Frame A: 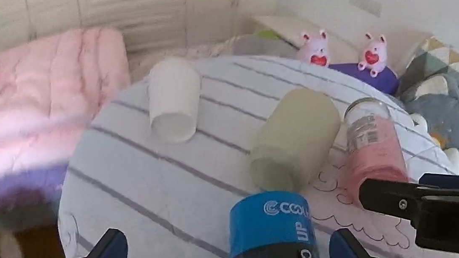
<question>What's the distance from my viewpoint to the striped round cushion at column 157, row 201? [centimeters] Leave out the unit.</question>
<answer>24.3</answer>
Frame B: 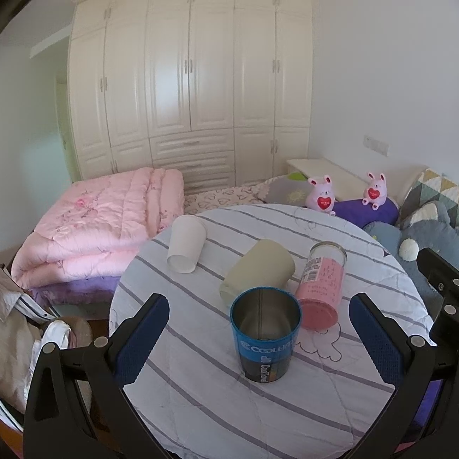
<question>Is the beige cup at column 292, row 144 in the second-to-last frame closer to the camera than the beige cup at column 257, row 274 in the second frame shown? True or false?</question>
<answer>True</answer>
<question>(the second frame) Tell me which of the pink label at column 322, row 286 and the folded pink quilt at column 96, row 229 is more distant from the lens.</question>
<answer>folded pink quilt</answer>
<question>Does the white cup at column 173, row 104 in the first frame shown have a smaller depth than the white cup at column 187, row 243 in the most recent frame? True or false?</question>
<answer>True</answer>
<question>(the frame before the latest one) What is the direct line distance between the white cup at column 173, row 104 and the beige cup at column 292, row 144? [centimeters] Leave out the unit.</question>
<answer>13.6</answer>
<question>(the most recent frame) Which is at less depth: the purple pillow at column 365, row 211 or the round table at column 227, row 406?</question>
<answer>round table</answer>
